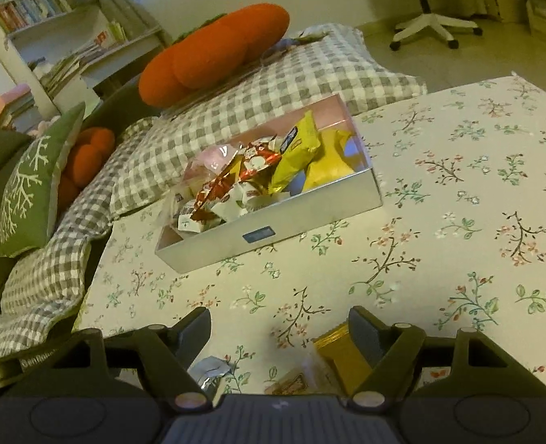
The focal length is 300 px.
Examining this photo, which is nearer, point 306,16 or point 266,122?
point 266,122

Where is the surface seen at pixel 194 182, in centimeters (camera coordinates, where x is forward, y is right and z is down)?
(37.5, -9.9, -5.1)

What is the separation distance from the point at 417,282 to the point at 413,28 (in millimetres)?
1752

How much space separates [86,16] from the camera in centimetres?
148.9

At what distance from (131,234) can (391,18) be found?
2177 mm

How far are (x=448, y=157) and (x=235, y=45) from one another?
414mm

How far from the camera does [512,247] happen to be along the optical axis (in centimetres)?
18.3

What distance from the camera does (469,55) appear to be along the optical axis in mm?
1090

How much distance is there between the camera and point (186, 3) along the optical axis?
5.536 ft

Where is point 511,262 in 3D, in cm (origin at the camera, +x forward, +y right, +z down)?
(17.6, 18.1, 2.7)

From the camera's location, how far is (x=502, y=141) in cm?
25.6

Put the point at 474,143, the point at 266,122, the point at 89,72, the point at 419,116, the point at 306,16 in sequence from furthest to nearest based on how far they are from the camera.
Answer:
the point at 306,16 → the point at 89,72 → the point at 266,122 → the point at 419,116 → the point at 474,143

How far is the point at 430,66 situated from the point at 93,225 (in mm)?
1457

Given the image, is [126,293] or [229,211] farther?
[126,293]

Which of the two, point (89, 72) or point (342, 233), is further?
point (89, 72)

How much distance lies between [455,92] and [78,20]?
7.530 ft

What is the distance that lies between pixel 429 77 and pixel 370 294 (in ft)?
4.116

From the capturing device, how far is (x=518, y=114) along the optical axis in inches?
10.61

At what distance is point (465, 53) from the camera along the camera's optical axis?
3.655ft

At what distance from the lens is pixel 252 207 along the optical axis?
0.288 metres

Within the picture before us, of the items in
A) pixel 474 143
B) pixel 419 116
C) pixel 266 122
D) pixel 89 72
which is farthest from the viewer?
pixel 89 72

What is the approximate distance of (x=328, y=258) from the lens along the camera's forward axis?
0.265 metres

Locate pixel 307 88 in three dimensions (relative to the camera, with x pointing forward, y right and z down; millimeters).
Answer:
(424, 51, -202)
